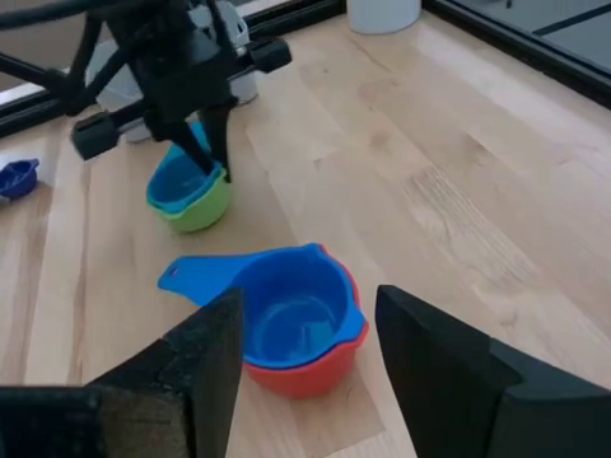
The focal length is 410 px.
[request] Distance from camera: which is greater, the point at (149, 350) or the point at (22, 155)?
[reply] the point at (22, 155)
[request] Distance from camera: which is greater, the point at (31, 178) or the point at (155, 69)?
[reply] the point at (31, 178)
[request] Distance from camera: which is greater, the point at (340, 84) or the point at (584, 311)?
[reply] the point at (340, 84)
[request] Estimate, in the real 3D scene, the distance from the point at (251, 428) to the point at (340, 84). Measure in cm. A rough figure will do.
[reply] around 39 cm
[request] how far away is the point at (22, 155) from the point at (31, 178)
Measure in cm. A rough figure will do.
[reply] around 10 cm
[request] What's the depth to the point at (251, 428) in cm? A rough figure will do.
[reply] around 24 cm
